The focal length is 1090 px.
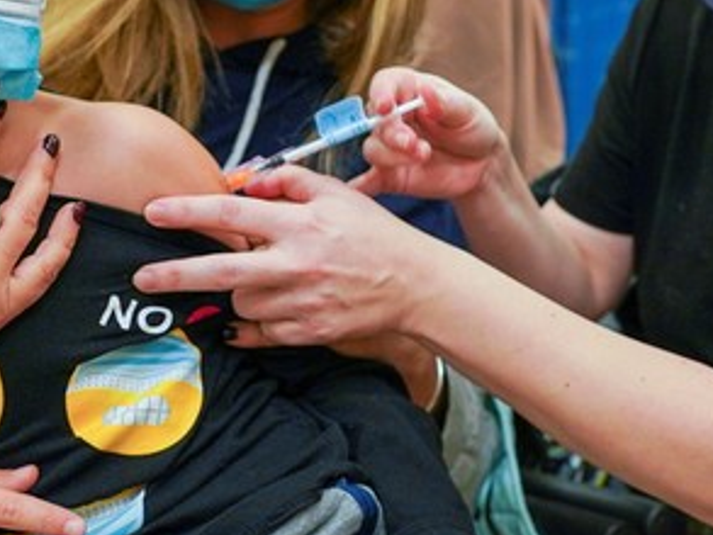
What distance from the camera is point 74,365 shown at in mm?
980

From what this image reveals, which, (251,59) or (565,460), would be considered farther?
(565,460)

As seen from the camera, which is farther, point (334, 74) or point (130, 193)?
point (334, 74)

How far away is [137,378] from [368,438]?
0.76ft

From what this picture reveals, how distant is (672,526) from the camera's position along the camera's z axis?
1.30m

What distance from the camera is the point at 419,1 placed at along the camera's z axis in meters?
1.44

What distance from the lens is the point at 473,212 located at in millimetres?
1377

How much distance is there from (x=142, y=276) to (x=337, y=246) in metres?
0.18

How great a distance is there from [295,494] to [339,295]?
0.18 m

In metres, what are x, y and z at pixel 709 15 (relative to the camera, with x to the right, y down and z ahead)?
(0.48, -0.34, 1.46)

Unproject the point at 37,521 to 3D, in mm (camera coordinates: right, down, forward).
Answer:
(-257, 202, 904)

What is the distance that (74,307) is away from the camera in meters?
0.98

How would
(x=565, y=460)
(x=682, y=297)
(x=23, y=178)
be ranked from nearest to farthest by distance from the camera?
(x=23, y=178)
(x=682, y=297)
(x=565, y=460)

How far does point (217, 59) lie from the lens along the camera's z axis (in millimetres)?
1426

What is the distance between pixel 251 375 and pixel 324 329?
12 cm

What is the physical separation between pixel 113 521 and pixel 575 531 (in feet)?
1.97

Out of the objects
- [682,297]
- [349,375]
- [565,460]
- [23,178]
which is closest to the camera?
[23,178]

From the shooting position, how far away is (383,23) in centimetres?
141

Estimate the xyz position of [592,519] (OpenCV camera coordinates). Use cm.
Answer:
(28, 29, 132)

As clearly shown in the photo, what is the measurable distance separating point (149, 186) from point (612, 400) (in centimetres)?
49

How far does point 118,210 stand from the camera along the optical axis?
101cm

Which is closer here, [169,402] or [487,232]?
[169,402]

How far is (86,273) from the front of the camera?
0.99 meters
